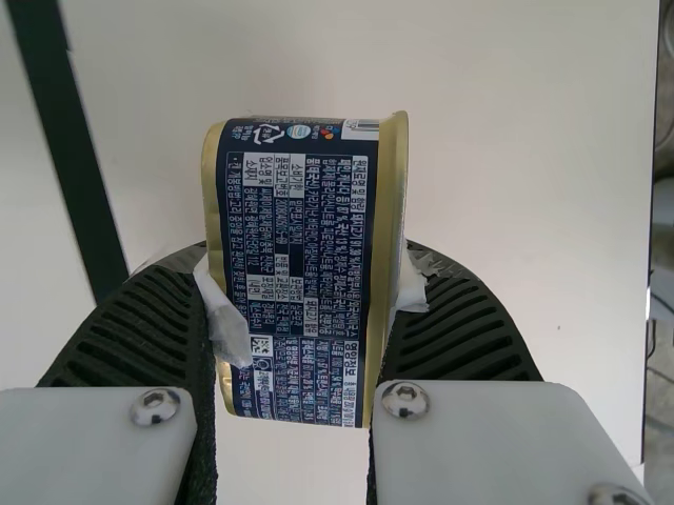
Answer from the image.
Edge to edge, the can spans 4.5 cm.
Relative to the camera, the can sits at a depth of 9.7 cm.
Judging from the image, the can is about 7.8 cm long.
